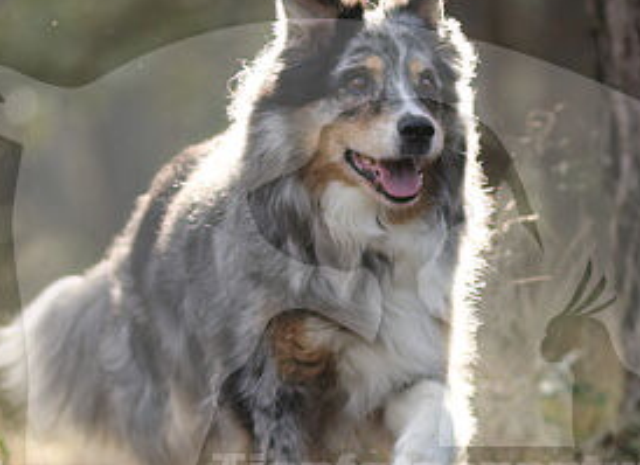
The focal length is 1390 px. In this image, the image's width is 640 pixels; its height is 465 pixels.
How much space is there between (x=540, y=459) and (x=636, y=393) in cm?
45

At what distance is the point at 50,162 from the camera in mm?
16077

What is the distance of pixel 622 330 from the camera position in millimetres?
5367

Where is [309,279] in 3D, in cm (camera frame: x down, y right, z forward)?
(15, -3, 439)

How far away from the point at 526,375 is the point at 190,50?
650 cm

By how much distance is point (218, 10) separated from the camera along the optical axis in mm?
12121

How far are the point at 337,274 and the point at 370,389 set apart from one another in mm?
377

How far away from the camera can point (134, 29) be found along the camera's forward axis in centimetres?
1275

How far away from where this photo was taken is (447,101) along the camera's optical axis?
4.58 m

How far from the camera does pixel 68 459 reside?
19.2 ft

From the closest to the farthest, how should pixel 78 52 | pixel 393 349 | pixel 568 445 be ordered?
pixel 393 349
pixel 568 445
pixel 78 52

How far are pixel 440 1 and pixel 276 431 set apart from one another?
1.54m

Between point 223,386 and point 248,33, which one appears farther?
point 248,33

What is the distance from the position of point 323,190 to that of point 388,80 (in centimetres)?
40

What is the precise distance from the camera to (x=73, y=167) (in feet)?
55.8

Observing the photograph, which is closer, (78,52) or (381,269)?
(381,269)

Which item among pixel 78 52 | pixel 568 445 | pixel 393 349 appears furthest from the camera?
pixel 78 52

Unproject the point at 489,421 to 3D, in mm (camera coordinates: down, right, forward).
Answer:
(756, 677, 5498)

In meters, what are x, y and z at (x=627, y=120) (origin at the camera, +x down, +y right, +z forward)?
(-0.43, 1.19, 5.37)

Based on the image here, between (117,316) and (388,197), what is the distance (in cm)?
146

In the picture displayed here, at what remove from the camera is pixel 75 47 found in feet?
41.3

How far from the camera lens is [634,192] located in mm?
5383

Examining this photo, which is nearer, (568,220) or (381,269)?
(381,269)
